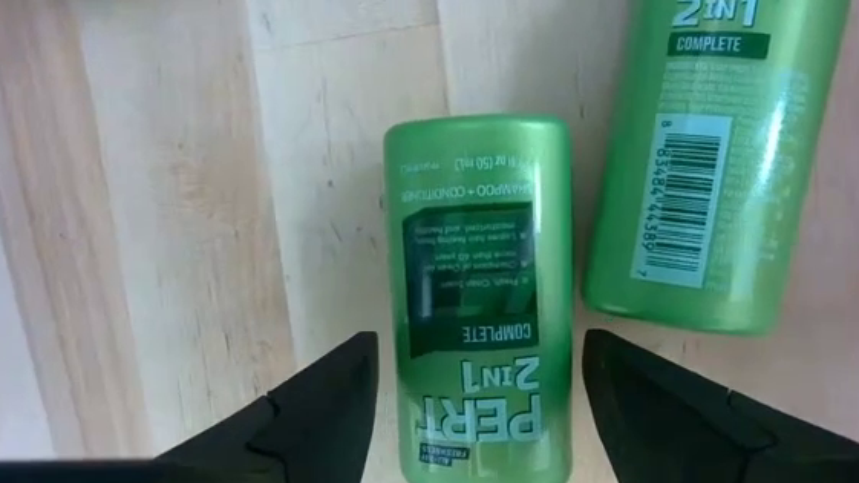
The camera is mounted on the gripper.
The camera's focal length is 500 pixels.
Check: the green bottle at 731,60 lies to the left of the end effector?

No.

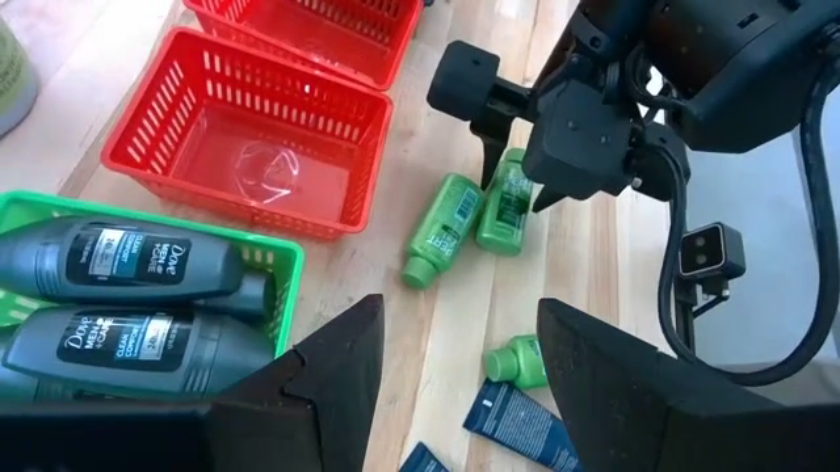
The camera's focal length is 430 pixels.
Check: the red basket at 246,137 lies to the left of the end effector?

Yes.

